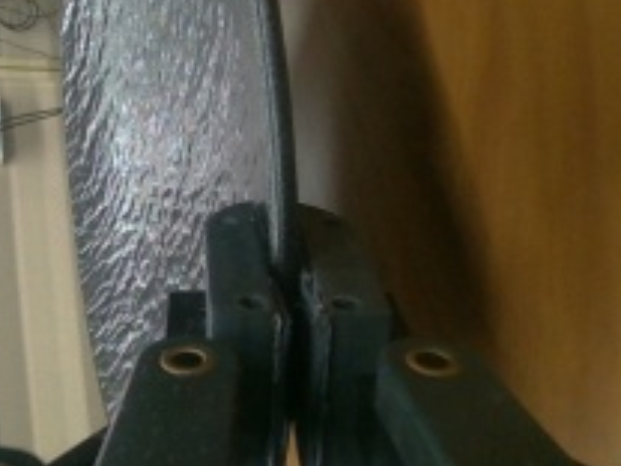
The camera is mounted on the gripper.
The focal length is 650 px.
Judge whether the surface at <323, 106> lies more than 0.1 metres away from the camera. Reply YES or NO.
YES
